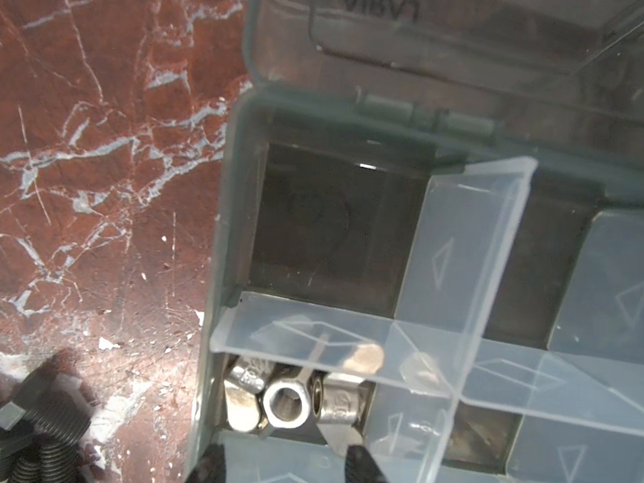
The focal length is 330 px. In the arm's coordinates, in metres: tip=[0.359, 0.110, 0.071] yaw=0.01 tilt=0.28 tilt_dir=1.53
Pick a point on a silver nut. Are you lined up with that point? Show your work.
Silver nut: pixel (285, 405)
Going straight down, the gripper lands at: (283, 390)
Gap right in the picture: about 0.001 m
Gap up in the picture: about -0.008 m
Picture right, in the arm's axes = (cos(yaw), sin(yaw)) = (cos(0.01), sin(0.01)) = (1.000, 0.010)
Picture up, in the arm's axes = (-sin(yaw), cos(yaw)) = (-0.010, 1.000)
Move = gap right * picture right + gap up * picture up = 0.001 * (1.000, 0.010) + (-0.008) * (-0.010, 1.000) = (0.001, -0.008) m
New position = tip + move = (0.359, 0.110) + (0.001, -0.008) = (0.360, 0.102) m
Distance to move = sqrt(0.001^2 + (-0.008)^2) = 0.008 m
Lined up (within 0.02 m)? 0.008 < 0.02, so yes
